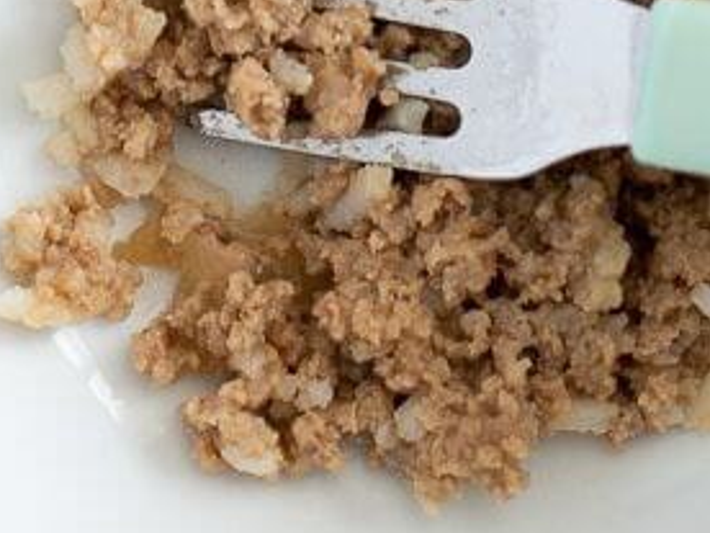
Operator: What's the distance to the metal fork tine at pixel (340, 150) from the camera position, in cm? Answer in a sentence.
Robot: The camera is separated from the metal fork tine at pixel (340, 150) by 43.6 centimetres.
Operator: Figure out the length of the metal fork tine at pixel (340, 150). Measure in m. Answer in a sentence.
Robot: The overall length of the metal fork tine at pixel (340, 150) works out to 0.027 metres.
